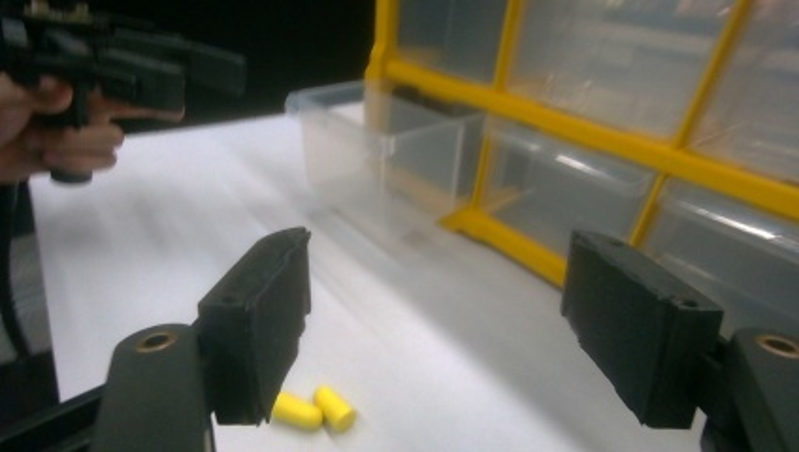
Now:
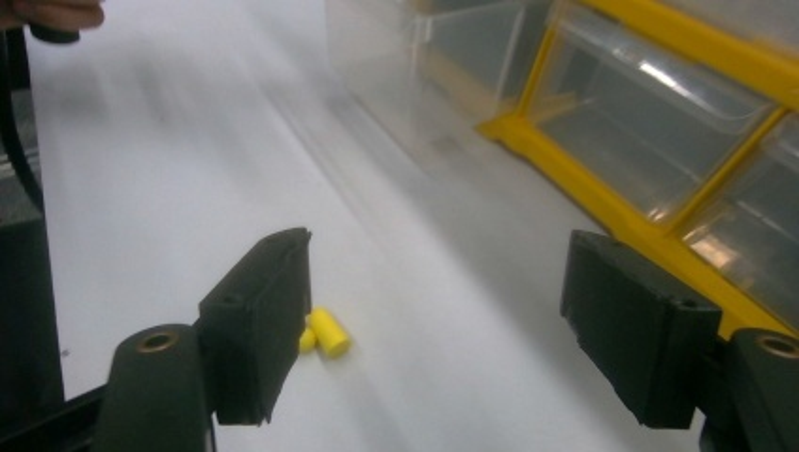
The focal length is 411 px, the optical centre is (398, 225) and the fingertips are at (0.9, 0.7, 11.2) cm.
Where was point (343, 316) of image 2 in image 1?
[345, 393]
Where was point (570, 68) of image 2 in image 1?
[507, 167]
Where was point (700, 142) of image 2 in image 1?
[616, 208]
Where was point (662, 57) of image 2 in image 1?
[572, 149]
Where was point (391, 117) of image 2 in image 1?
[365, 220]
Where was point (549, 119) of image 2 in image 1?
[499, 208]
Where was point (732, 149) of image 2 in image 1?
[639, 209]
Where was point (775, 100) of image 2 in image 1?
[656, 169]
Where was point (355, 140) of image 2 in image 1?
[335, 243]
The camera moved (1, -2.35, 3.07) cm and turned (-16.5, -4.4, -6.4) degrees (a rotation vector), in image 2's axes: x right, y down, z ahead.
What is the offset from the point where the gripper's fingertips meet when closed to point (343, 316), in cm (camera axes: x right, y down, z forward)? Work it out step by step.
Match in image 1: (345, 393)
Lens distortion: small
Without the rotation = (345, 393) rotated by (16.5, 4.4, 6.4) degrees = (369, 261)
Disparity in y = 261 - 316 = -55 px
Pixels from centre = 261 - 225 = 36 px
Depth = (focal length · move down - pixels from centre · move ahead) / disparity = (411 · (-2.35) - 36 · 3.07) / (-55) = (-965.85 - 110.52) / (-55) = -1076.37 / (-55) = 19.6 cm
Right of the camera = (x - centre x) · depth / focal length = (343 - 398) · 19.6 / 411 = -2.6 cm
Down from the camera = (y - centre y) · depth / focal length = (316 - 225) · 19.6 / 411 = 4.3 cm
Offset = (right, down, depth) - fingertips = (-2.6, 4.3, 19.6) - (0.9, 0.7, 11.2) = (-3.5, 3.6, 8.4) cm
Would closing now pinch that exact spot? no
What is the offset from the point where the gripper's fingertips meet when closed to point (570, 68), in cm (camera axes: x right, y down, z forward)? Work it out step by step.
Match in image 1: (507, 167)
Lens distortion: small
Without the rotation = (507, 167) rotated by (16.5, 4.4, 6.4) degrees = (566, 51)
Disparity in y = 51 - 68 = -17 px
Pixels from centre = 51 - 225 = -174 px
Depth = (focal length · move down - pixels from centre · move ahead) / disparity = (411 · (-2.35) - (-174) · 3.07) / (-17) = (-965.85 - (-534.18)) / (-17) = -431.67 / (-17) = 25.4 cm
Right of the camera = (x - centre x) · depth / focal length = (570 - 398) · 25.4 / 411 = 10.6 cm
Down from the camera = (y - centre y) · depth / focal length = (68 - 225) · 25.4 / 411 = -9.7 cm
Offset = (right, down, depth) - fingertips = (10.6, -9.7, 25.4) - (0.9, 0.7, 11.2) = (9.7, -10.4, 14.2) cm
Would closing now pinch that exact spot? no
